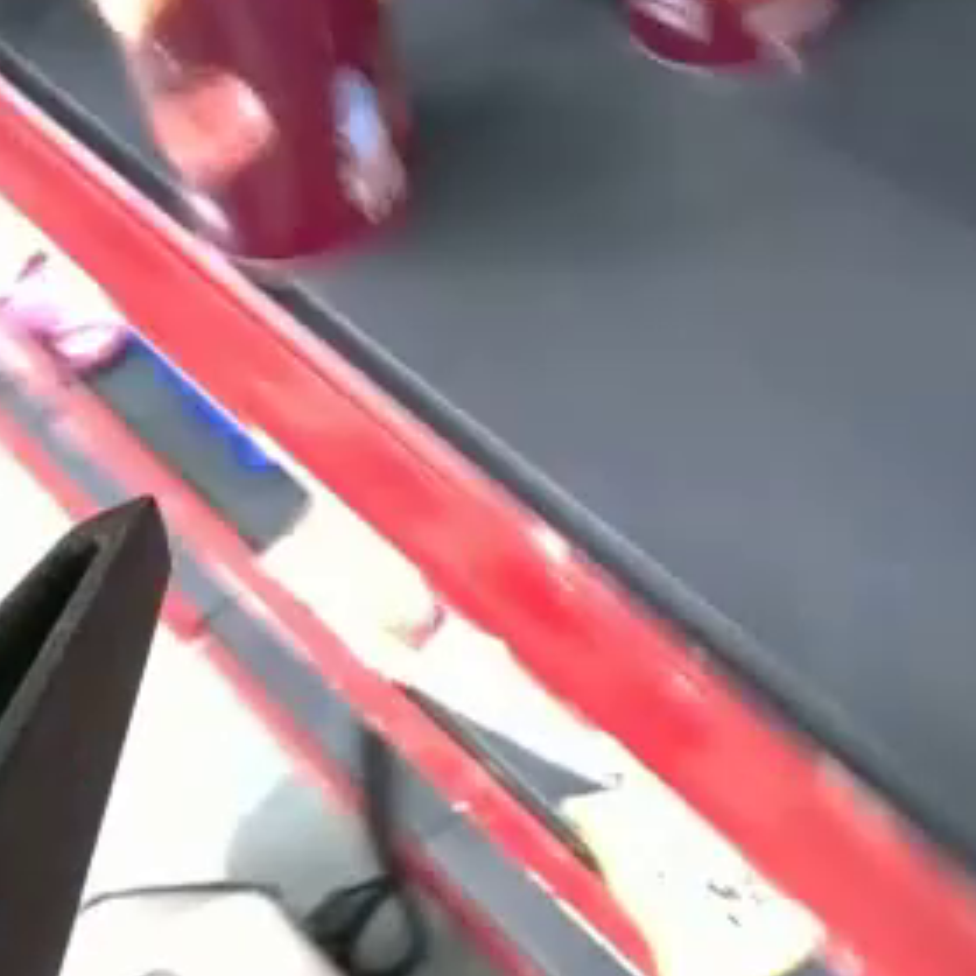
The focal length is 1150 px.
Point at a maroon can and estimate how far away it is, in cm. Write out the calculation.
Pixel: (732, 5)
Opposite edges: (627, 8), (834, 8)
Apparent span = 834 - 627 = 207 px
Actual span ≈ 5.7 cm
Distance from the camera = focal length · actual span / apparent span = 1150 · 5.7 / 207 = 31.7 cm
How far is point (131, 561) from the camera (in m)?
0.12
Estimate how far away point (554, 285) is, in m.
0.29
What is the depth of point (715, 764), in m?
0.25
